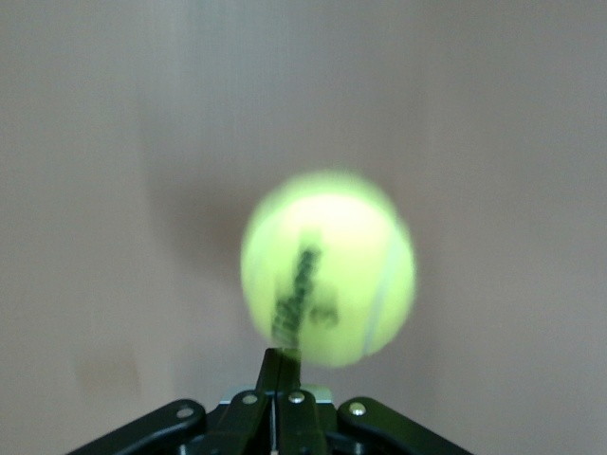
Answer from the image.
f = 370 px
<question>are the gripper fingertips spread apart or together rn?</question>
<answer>close together</answer>
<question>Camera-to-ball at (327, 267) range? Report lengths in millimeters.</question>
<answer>128 mm</answer>
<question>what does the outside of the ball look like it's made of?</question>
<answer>fuzzy felt</answer>
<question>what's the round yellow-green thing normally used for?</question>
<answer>It's normally hit back and forth with rackets in a game of tennis.</answer>
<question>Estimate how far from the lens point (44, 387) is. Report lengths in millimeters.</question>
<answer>181 mm</answer>
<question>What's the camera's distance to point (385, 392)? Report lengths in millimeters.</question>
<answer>194 mm</answer>
